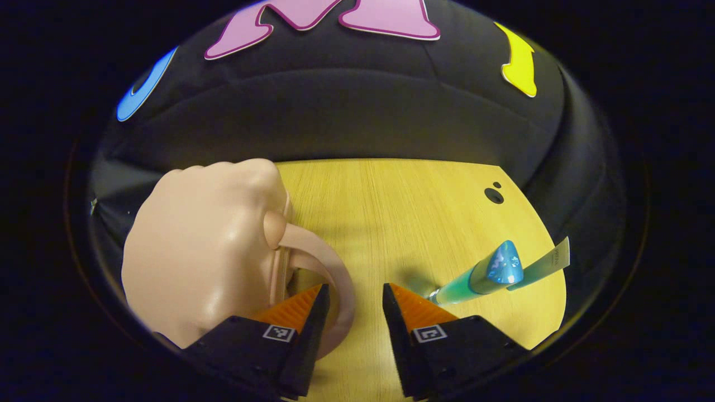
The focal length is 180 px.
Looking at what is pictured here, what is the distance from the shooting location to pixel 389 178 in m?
0.374

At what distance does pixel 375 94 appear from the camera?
0.828ft

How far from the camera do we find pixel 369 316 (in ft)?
0.605

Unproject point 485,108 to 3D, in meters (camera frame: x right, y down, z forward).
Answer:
(0.261, -0.230, 0.259)

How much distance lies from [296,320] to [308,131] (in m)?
0.346

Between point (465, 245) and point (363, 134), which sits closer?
point (465, 245)

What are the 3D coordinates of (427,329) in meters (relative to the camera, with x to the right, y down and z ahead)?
(0.032, 0.069, 0.063)

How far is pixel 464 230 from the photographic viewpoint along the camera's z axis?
11.10 inches

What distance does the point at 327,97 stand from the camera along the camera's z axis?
251 mm

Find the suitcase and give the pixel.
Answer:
(207, 251)

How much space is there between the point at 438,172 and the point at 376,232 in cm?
24.1

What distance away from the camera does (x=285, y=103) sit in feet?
0.812

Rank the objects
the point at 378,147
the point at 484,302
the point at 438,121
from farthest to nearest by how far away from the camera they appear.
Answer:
1. the point at 378,147
2. the point at 438,121
3. the point at 484,302

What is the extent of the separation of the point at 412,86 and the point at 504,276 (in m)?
0.321

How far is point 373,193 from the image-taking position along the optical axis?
339 millimetres

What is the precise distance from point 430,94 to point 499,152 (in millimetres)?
295

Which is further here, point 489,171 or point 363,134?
point 489,171

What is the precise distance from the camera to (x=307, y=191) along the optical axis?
0.337 metres
